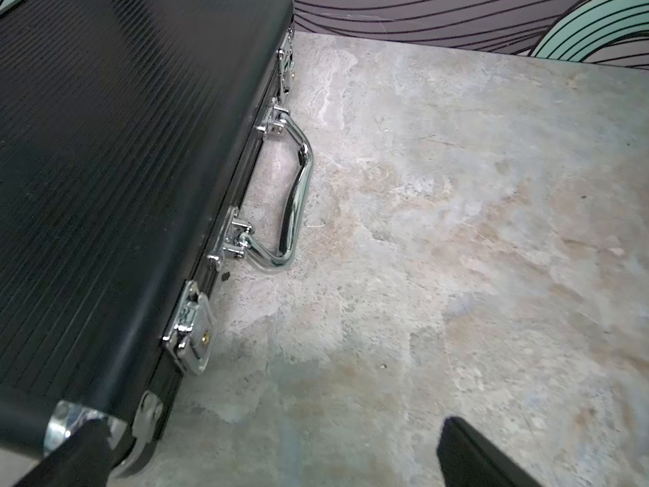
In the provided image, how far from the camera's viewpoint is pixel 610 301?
20.9 centimetres

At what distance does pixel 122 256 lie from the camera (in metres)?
0.13

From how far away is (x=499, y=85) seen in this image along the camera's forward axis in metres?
0.32

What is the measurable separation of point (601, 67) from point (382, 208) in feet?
0.91

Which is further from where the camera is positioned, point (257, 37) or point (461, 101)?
point (461, 101)

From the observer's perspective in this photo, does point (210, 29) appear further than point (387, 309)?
Yes

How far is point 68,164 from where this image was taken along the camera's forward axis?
0.482ft

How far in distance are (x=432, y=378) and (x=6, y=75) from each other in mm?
297

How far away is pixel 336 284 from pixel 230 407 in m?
0.08

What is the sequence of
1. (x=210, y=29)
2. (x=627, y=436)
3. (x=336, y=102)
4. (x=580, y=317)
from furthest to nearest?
(x=336, y=102)
(x=210, y=29)
(x=580, y=317)
(x=627, y=436)

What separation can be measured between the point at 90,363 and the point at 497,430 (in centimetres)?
16.7

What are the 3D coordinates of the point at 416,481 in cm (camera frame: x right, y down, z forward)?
(3.5, 9.0, 14.9)

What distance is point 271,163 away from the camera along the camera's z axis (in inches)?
9.26

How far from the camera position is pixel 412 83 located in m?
0.31

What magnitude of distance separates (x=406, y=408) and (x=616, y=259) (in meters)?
0.16

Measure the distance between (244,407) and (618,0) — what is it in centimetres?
43.8

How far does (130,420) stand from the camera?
4.22 inches

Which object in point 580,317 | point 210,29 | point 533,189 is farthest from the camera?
point 533,189

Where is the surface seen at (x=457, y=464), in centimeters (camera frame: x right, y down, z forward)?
(3.2, 5.1, 9.3)

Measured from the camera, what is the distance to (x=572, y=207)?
0.24 meters

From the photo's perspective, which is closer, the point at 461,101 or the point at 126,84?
the point at 126,84

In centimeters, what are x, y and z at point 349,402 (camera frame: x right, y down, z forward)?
(1.0, 6.7, 16.1)

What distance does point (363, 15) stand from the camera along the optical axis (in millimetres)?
360
